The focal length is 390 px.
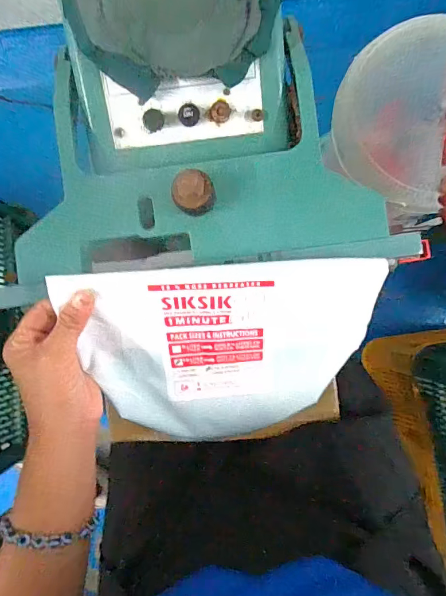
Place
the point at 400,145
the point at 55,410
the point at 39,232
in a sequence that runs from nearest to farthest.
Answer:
the point at 55,410, the point at 39,232, the point at 400,145

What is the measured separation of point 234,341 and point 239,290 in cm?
5.6

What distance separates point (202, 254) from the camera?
1.054ft

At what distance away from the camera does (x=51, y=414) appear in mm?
284

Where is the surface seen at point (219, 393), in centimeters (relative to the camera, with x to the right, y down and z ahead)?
(-0.3, 8.9, 36.3)

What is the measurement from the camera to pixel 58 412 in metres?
0.28

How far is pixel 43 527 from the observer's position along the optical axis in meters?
0.28

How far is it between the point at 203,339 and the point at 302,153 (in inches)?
6.89

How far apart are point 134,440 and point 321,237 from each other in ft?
1.08

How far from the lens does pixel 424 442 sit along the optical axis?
0.75 metres

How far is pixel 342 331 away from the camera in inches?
12.96

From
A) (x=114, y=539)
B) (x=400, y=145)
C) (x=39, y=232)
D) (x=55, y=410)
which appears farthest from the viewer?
(x=400, y=145)

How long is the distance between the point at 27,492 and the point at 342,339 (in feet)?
0.90

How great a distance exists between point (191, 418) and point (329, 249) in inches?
7.92

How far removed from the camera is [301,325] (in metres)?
0.33

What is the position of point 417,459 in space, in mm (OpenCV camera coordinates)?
(393, 327, 785)

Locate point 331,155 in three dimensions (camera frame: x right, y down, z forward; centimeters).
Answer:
(16.5, -21.5, 58.7)

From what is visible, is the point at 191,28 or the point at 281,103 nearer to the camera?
the point at 191,28

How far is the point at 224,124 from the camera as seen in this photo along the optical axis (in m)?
0.34

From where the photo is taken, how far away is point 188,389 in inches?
14.08

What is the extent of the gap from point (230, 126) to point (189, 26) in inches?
3.07

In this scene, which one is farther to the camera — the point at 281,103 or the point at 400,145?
the point at 400,145

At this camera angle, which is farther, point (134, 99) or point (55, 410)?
point (134, 99)
